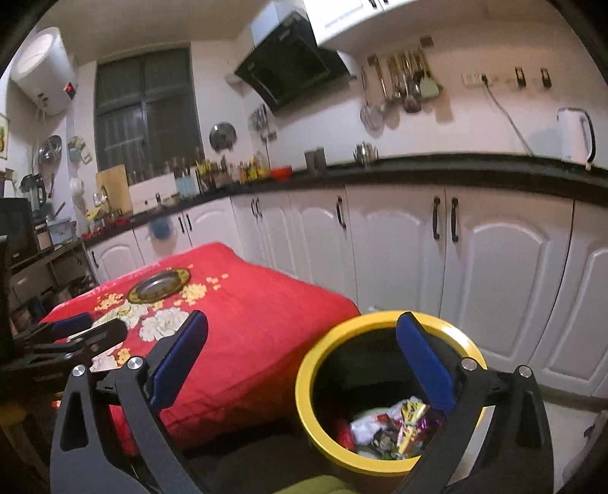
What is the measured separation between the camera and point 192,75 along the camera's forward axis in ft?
5.975

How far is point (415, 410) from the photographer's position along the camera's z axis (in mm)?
324

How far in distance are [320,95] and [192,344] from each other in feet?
5.731

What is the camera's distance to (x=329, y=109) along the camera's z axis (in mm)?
1396

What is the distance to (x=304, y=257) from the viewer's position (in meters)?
1.250

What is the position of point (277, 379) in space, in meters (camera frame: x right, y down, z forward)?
(-0.034, 0.174, 0.278)

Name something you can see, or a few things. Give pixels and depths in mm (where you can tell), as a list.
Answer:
- cloth (159,285)
- yellow-rimmed bin (384,399): 404 mm

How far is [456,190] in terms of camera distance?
514 mm

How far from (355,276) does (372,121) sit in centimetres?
90.6

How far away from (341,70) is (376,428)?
1581mm

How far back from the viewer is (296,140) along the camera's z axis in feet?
5.821

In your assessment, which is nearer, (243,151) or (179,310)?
(179,310)

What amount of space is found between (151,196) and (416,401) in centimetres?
239.7

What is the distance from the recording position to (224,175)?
2.172 metres

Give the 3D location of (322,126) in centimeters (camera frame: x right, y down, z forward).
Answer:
(14.3, -88.0, 151.0)

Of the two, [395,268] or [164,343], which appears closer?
[164,343]

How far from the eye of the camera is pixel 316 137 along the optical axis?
5.223 feet

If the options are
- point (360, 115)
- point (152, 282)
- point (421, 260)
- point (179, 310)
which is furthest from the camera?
point (360, 115)
